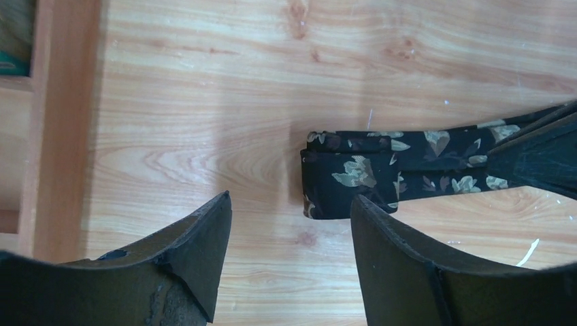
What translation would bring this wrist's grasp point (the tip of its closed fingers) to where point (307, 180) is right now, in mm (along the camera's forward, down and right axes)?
(48, -8, 11)

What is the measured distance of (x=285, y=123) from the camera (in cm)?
22.4

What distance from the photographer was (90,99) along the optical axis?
0.653 feet

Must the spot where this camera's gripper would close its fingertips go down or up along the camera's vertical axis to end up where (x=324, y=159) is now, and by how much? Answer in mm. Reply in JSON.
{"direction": "up", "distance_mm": 21}

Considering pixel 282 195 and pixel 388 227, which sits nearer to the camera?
pixel 388 227

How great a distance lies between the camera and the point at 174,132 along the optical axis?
0.695 feet

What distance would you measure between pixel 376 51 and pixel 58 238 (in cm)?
25.7

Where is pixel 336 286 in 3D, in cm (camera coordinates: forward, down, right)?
(23.9, 9.9, 3.5)

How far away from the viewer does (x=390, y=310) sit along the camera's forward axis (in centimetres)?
9.0

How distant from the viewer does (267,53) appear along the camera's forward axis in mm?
219

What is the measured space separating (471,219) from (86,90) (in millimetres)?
314

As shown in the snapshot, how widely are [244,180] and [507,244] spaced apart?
9.54 inches

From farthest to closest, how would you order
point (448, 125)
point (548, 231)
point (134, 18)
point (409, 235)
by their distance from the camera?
point (548, 231), point (448, 125), point (134, 18), point (409, 235)

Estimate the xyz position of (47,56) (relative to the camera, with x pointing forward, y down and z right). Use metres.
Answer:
(0.152, -0.058, -0.129)

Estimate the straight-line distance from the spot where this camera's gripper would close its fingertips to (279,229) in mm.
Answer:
86

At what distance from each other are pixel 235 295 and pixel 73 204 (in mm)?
130

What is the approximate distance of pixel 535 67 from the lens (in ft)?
0.843

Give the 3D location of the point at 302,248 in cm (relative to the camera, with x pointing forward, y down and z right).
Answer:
(23.3, 6.6, 0.7)

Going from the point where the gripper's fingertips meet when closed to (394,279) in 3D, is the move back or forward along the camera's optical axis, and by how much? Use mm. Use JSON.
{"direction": "back", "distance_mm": 63}

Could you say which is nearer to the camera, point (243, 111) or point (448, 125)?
point (243, 111)

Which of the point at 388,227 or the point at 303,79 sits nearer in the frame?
the point at 388,227

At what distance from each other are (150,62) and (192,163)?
0.077 m

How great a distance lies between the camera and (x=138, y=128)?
20.7cm

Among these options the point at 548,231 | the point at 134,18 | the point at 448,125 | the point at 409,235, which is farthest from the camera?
the point at 548,231

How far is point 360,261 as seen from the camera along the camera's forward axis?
126 mm

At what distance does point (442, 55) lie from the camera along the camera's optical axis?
0.242 meters
